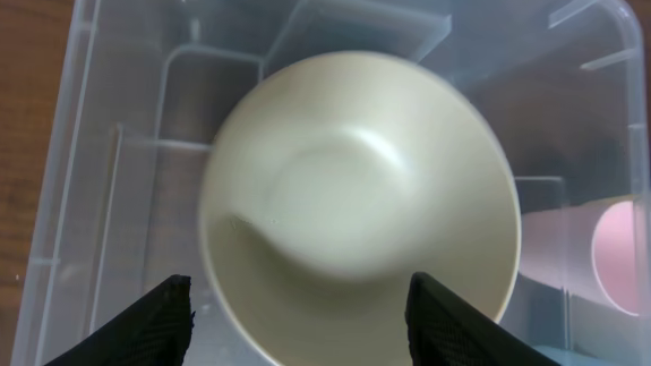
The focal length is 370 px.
What about the cream bowl @ [357, 195], within 40 cm of the jaw tips? Write 1 for yes and 0 for no.
1

